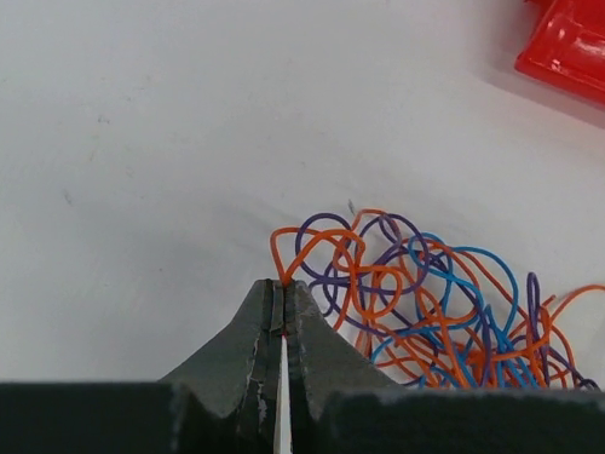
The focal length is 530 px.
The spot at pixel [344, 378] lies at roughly eight centimetres from the camera.
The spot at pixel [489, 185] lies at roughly twenty-six centimetres from the camera.
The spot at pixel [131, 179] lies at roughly twenty-five centimetres from the camera.
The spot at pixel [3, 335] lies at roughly twenty-three centimetres from the camera.
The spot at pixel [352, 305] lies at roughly twenty-five centimetres from the camera.
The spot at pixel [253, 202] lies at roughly twenty-five centimetres from the camera.
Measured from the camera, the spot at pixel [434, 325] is twenty-four centimetres away.
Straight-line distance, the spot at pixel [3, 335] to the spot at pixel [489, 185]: twenty-four centimetres.
